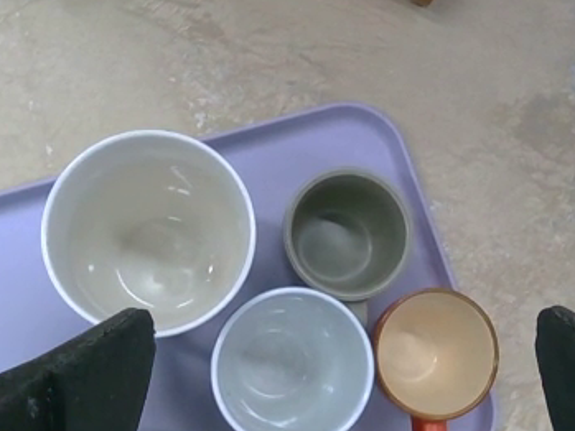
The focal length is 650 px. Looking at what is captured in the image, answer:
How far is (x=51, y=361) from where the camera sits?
0.362 feet

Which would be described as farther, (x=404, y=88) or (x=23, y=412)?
(x=404, y=88)

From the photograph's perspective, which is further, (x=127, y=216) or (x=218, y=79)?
(x=218, y=79)

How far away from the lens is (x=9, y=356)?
0.341m

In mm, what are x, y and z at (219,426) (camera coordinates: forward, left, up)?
(344, 36, -113)

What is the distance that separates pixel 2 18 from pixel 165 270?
170mm

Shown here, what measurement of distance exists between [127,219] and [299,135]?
0.395 feet

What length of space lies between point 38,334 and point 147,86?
149 mm

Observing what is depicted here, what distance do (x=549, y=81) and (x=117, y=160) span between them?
288 mm

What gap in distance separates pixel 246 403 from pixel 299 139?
0.504 ft

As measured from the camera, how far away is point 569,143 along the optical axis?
407mm

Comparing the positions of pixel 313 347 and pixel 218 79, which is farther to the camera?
pixel 218 79

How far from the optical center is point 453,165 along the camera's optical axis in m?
0.395

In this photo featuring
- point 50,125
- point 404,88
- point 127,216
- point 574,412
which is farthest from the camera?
point 404,88

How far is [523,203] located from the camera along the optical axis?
1.296ft

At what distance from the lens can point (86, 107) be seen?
0.376 meters

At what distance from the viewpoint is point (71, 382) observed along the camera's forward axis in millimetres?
108

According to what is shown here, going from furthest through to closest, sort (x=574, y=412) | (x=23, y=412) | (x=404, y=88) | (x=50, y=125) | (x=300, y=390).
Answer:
(x=404, y=88) → (x=50, y=125) → (x=300, y=390) → (x=574, y=412) → (x=23, y=412)

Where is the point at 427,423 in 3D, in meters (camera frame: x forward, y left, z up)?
(0.311, -0.069, -0.103)

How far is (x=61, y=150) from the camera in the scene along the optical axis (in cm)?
37.0

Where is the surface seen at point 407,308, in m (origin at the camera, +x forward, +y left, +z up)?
(0.318, -0.060, -0.046)

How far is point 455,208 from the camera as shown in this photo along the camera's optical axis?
0.389 m
